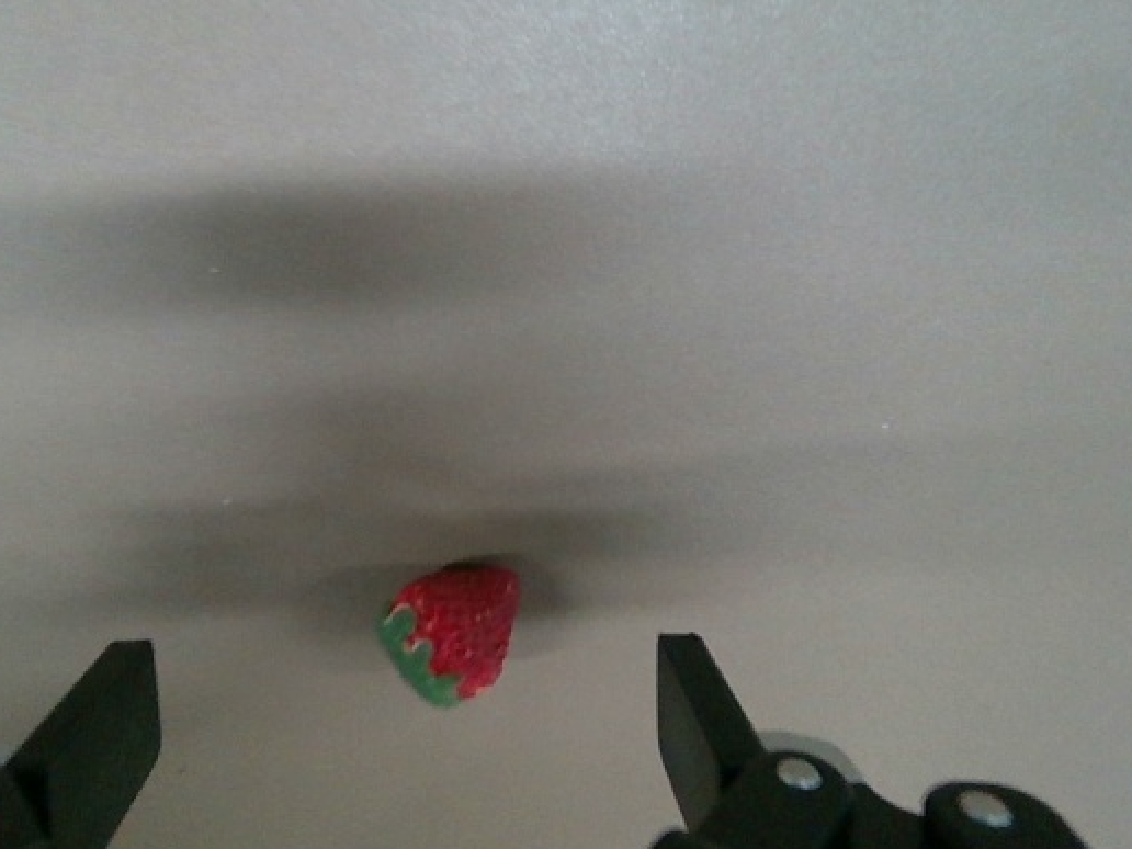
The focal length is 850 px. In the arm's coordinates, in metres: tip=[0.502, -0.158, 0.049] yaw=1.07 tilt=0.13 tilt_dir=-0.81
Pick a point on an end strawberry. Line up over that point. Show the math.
End strawberry: pixel (455, 635)
Where the gripper would land: (431, 513)
Error right in the image ≈ 0.007 m
Error up in the image ≈ -0.020 m
Image right, in the arm's axes = (cos(yaw), sin(yaw)) = (cos(1.07), sin(1.07)) = (0.480, 0.877)
Image up, in the arm's axes = (-sin(yaw), cos(yaw)) = (-0.877, 0.480)
Move = error right * image right + error up * image up = 0.007 * (0.480, 0.877) + (-0.020) * (-0.877, 0.480) = (0.021, -0.003) m
New position = tip + move = (0.502, -0.158) + (0.021, -0.003) = (0.523, -0.161) m
Distance to move = sqrt(0.021^2 + (-0.003)^2) = 0.021 m
Lined up to begin with (within 0.02 m)? 0.021 >= 0.02, so no
